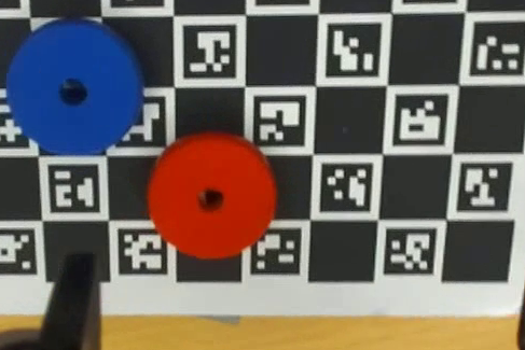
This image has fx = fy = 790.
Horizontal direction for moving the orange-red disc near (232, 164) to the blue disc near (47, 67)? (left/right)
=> left
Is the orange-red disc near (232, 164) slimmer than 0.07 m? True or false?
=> True
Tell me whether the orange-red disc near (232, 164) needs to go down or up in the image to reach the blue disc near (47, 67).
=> up
